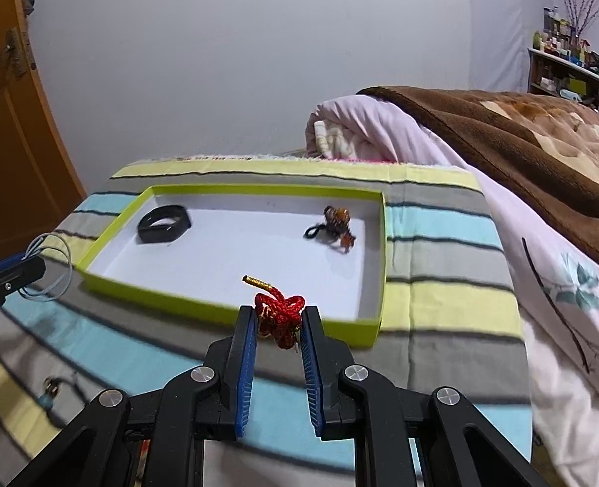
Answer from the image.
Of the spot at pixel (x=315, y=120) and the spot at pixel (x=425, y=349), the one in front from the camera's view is the spot at pixel (x=425, y=349).
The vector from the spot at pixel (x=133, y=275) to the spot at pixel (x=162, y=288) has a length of 0.044m.
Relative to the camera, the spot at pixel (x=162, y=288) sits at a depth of 0.253m.
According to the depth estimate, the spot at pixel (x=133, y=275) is 0.268m from the camera.
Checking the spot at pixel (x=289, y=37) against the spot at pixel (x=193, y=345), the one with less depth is the spot at pixel (x=193, y=345).
